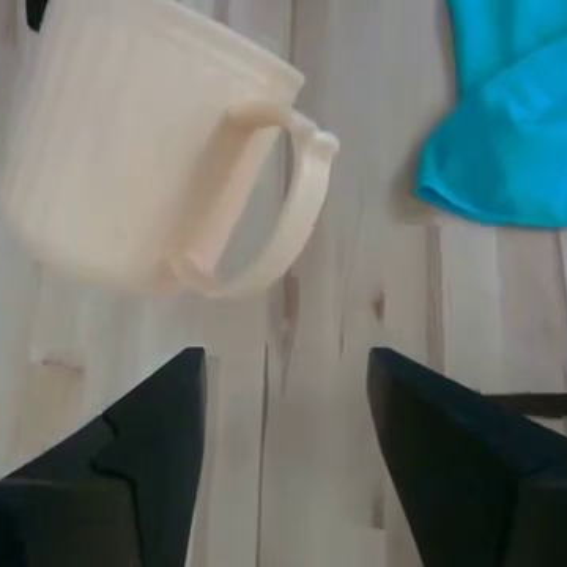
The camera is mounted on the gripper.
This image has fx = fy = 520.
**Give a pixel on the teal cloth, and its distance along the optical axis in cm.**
529,111, 40 cm

